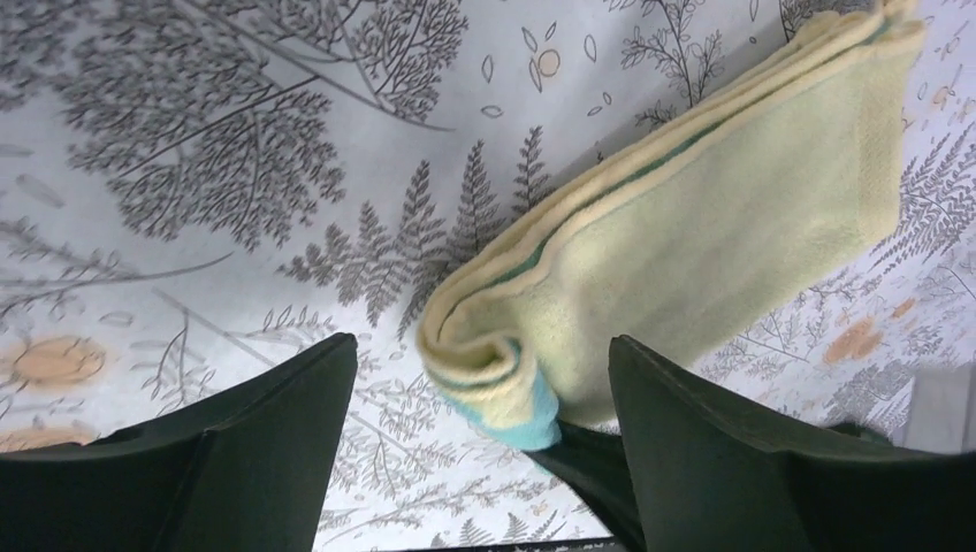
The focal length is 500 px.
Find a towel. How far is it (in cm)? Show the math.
Pixel: (744, 201)
Edge pixels: (447, 400), (903, 90)
Apparent size = √((903 - 447)² + (400 - 90)²) = 551 px
Actual size ≈ 20.4 cm
Distance from the camera = focal length · actual size / apparent size = 500 · 20.4 / 551 = 18.5 cm
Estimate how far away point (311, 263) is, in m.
0.15
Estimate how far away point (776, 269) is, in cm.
22.7
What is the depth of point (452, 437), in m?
0.23
